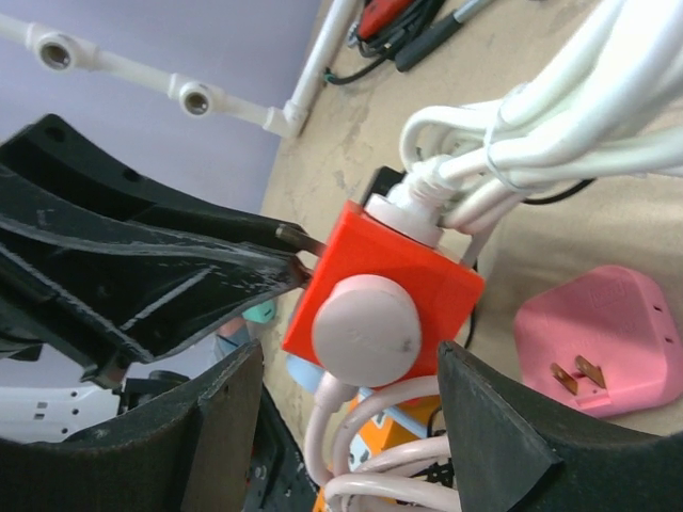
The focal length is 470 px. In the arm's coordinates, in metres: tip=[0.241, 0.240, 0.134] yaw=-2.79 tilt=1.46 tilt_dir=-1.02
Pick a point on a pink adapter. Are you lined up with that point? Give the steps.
Pink adapter: at (601, 349)
Going straight down, the gripper lands at: (381, 350)
Gap right in the picture ≈ 0.018 m
Gap up in the picture ≈ 0.011 m
Picture right, in the arm's axes = (cos(yaw), sin(yaw)) = (cos(-2.79), sin(-2.79)) = (-0.939, -0.344)
Picture up, in the arm's axes = (-sin(yaw), cos(yaw)) = (0.344, -0.939)
Move = gap right · picture right + gap up · picture up = 0.018 · (-0.939, -0.344) + 0.011 · (0.344, -0.939) = (-0.013, -0.017) m
Target = tip + move = (0.241, 0.240) + (-0.013, -0.017) = (0.228, 0.223) m
Length of the move = √((-0.013)² + (-0.017)²) = 0.021 m
Lined up (within 0.02 m)? 0.021 ≥ 0.02, so no
